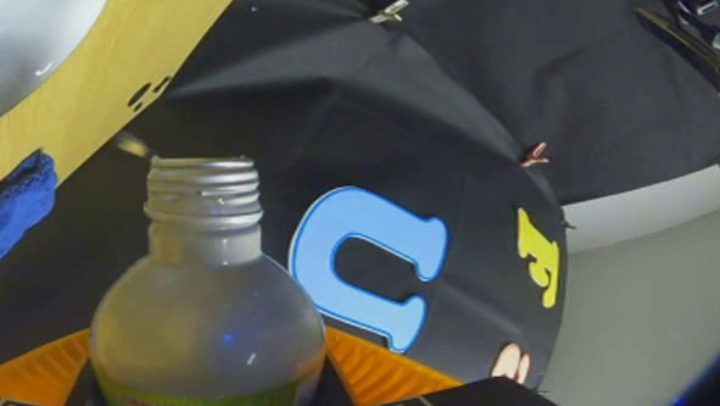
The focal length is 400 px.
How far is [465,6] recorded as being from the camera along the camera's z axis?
27.17 inches

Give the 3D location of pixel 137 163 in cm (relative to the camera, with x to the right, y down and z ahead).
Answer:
(-33.7, -6.8, 51.6)

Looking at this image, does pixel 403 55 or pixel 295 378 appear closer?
pixel 295 378

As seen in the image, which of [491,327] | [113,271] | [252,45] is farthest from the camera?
[491,327]

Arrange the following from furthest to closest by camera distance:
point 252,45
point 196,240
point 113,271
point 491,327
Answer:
point 491,327, point 252,45, point 113,271, point 196,240

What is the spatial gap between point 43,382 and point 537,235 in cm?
87.9

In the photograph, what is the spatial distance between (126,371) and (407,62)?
69.8 cm

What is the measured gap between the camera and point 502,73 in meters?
0.71

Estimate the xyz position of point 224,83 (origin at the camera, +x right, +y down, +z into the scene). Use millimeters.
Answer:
(-218, -230, 593)

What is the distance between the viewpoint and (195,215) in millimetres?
82

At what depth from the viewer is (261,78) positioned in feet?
2.00

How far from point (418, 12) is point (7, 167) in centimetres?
72.5

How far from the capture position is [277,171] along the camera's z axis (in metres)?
0.61

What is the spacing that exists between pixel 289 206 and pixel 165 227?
0.54 metres

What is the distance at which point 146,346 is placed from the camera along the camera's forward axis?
73mm

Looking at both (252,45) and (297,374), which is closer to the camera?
(297,374)

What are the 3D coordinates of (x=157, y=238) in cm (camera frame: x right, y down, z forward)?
(-4.8, 1.0, 8.4)

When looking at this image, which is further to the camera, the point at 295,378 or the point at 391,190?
the point at 391,190

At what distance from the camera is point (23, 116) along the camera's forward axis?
7.14 inches

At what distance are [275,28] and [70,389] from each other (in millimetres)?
681

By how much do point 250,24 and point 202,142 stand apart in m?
0.26

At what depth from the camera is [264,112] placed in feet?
2.00

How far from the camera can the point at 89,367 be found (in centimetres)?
7.9
